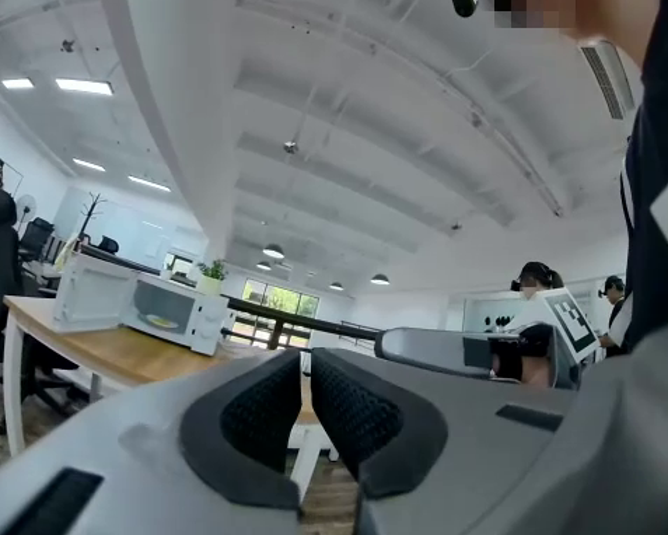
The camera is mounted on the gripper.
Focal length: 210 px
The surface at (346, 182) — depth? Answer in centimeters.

Estimated at 396.6 cm.

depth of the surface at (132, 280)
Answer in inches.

I'd say 25.1 in.

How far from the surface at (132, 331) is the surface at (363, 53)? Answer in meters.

Best guess: 2.712 m.

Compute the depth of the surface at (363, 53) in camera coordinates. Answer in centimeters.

That's 144.7 cm.

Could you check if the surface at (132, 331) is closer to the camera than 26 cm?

No.

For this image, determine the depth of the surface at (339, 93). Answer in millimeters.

2142 mm from the camera.

